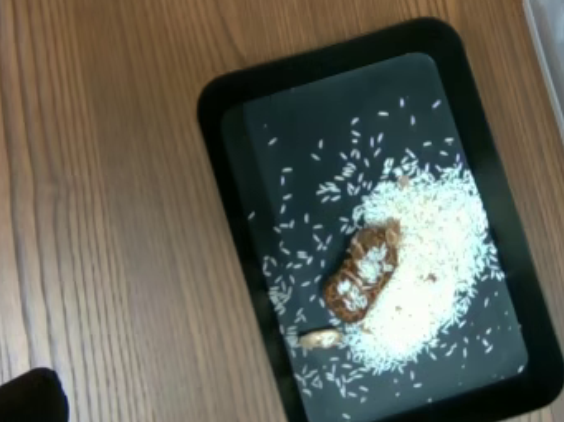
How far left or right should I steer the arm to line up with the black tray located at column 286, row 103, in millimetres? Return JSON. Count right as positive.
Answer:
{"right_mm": -28}
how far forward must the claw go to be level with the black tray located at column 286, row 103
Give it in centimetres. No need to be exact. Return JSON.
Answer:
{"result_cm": 32}
